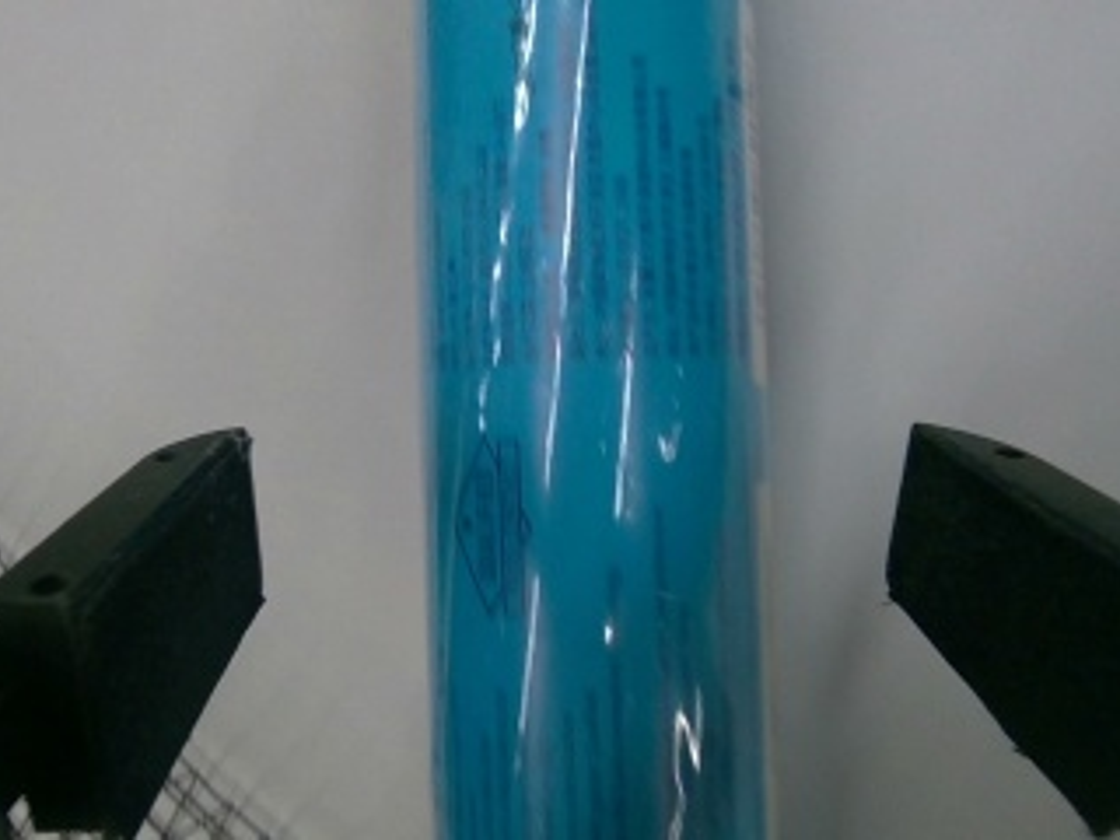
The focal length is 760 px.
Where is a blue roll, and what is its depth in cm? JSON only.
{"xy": [593, 337], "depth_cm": 10.5}
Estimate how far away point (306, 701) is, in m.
0.189
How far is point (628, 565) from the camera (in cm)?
10.4
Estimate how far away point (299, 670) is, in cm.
18.9
